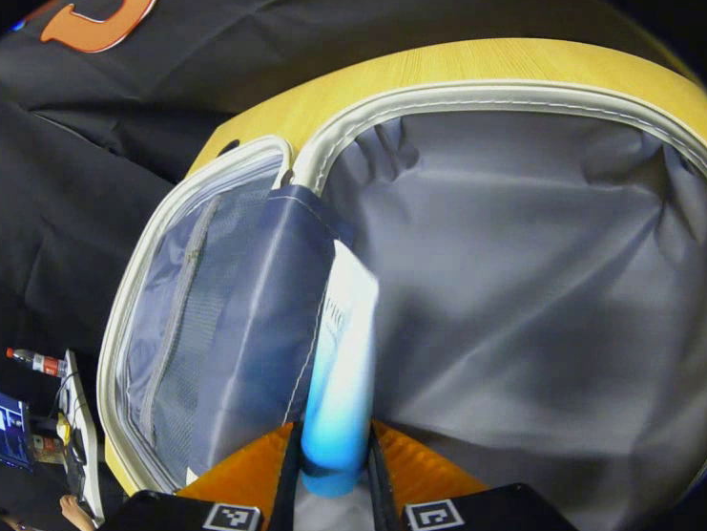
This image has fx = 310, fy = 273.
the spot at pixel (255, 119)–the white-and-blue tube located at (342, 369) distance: 49.3 centimeters
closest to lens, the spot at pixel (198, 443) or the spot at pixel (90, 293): the spot at pixel (198, 443)
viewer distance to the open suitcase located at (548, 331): 11.4 centimeters
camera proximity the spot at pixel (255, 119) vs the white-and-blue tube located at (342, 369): the white-and-blue tube located at (342, 369)
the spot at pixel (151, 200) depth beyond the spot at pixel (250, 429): 56.1 centimeters
